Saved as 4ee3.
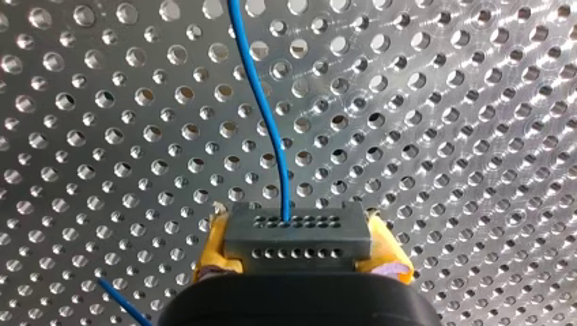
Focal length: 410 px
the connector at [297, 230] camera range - 120 mm
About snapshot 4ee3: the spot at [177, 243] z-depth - 253 mm
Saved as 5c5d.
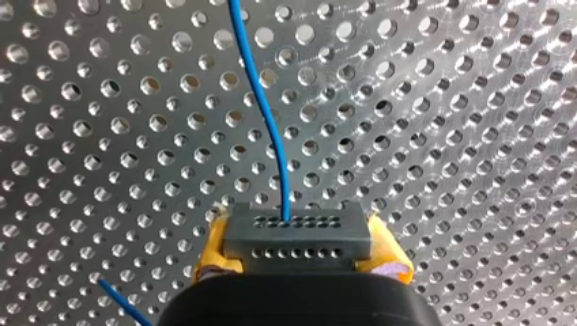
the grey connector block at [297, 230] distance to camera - 120 mm
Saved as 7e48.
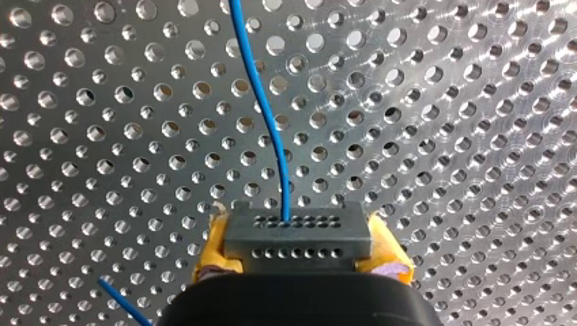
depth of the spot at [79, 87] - 212 mm
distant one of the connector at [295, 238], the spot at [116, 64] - the spot at [116, 64]
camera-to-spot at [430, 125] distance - 226 mm
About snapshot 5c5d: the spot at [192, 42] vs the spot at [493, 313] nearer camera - the spot at [192, 42]
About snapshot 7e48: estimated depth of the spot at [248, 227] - 125 mm
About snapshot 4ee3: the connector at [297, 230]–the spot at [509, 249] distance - 207 mm
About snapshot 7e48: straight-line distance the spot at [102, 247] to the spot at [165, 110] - 102 mm
